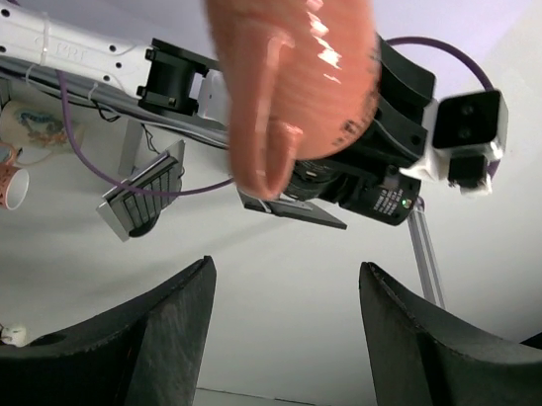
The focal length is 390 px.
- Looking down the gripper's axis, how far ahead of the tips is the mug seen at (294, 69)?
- approximately 34 millimeters
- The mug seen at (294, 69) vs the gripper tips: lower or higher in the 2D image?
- higher
